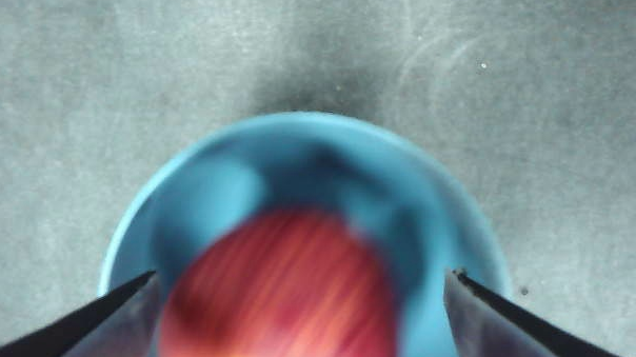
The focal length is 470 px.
(1) In relation to the blue bowl located at (441, 223), is the apple located at (277, 325) right or left in the image?
Solution: left
(2) To get to the blue bowl located at (441, 223), does the apple located at (277, 325) need to travel up or down in the frame?
Solution: up
(3) Moving forward 5 cm, would the gripper's fingertips go farther than the blue bowl located at (441, 223)?
Solution: yes
